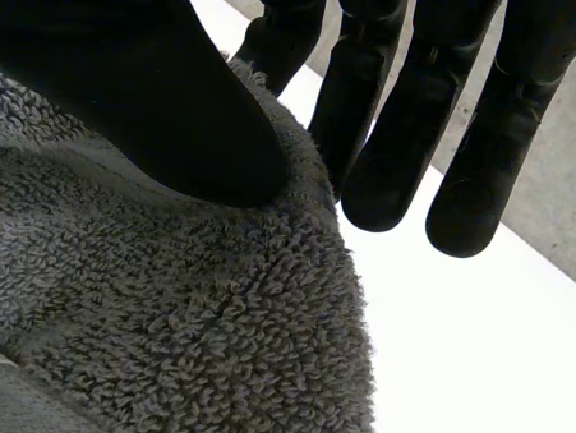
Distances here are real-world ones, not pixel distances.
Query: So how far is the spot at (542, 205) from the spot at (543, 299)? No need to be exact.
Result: 14 cm.
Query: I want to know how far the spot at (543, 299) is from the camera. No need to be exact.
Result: 51 cm.
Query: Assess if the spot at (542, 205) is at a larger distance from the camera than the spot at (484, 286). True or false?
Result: True.
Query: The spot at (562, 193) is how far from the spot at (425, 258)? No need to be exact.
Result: 23 cm.
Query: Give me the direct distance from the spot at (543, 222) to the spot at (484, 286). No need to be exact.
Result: 18 cm.
